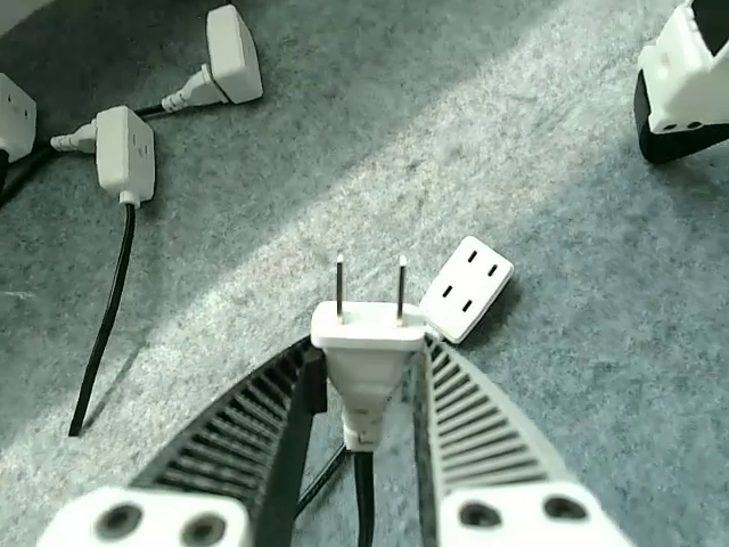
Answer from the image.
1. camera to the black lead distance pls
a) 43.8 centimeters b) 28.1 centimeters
b
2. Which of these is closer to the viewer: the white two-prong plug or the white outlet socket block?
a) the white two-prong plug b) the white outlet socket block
a
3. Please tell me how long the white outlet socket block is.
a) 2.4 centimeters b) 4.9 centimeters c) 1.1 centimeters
b
